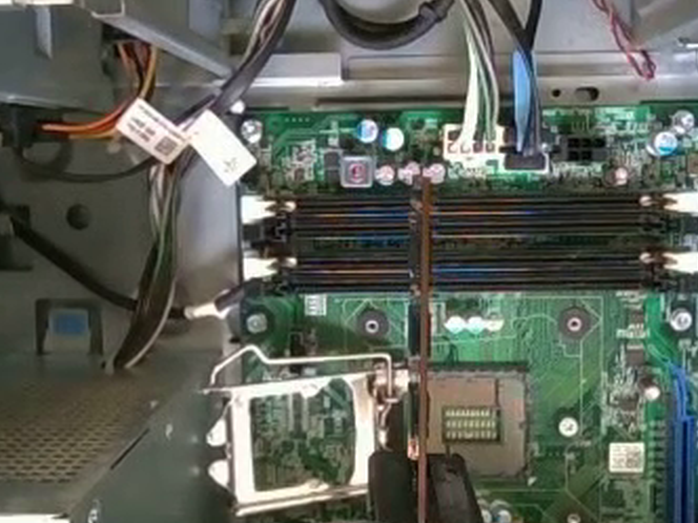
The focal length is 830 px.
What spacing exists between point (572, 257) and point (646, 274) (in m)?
0.027

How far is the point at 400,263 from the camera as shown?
301mm

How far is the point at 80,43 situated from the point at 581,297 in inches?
7.74

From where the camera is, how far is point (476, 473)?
0.312 metres

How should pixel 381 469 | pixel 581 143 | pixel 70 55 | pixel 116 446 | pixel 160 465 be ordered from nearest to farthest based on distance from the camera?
1. pixel 381 469
2. pixel 116 446
3. pixel 160 465
4. pixel 70 55
5. pixel 581 143

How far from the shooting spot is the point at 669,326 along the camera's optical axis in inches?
11.95

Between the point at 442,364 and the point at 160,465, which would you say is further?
the point at 442,364

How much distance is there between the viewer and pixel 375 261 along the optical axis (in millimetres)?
302

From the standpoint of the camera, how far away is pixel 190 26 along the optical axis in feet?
0.786

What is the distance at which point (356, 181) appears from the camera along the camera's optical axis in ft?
0.975

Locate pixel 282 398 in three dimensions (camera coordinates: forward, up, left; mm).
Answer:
(315, -51, 25)

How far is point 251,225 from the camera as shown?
29.2 cm

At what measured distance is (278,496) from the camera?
0.302 meters

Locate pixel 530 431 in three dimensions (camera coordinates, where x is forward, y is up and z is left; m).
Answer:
(0.310, -0.063, -0.068)

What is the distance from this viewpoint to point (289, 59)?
307mm

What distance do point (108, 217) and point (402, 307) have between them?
11.7 centimetres

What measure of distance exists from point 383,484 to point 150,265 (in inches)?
7.24

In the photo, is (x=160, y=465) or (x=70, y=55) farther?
(x=70, y=55)

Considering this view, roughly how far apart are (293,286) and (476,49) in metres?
0.110

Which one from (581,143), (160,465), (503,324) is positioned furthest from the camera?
(503,324)

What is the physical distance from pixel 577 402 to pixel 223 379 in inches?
5.10

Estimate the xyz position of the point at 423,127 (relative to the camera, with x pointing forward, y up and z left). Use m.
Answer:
(0.299, 0.049, -0.027)

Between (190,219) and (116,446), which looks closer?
(116,446)
